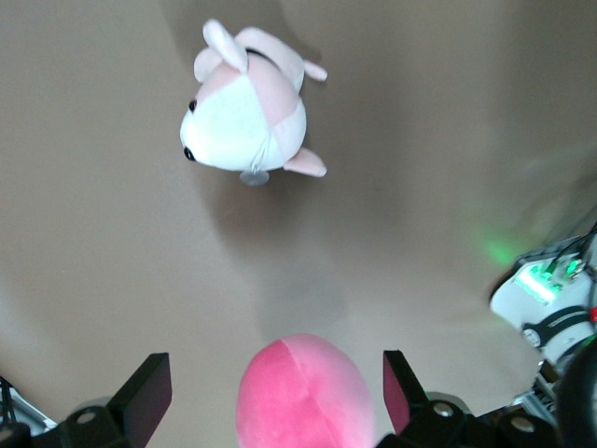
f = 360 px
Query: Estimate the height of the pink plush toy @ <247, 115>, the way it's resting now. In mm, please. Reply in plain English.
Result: It's 168 mm tall.
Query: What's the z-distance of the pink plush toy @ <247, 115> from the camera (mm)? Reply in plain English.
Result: The camera is 290 mm from the pink plush toy @ <247, 115>.
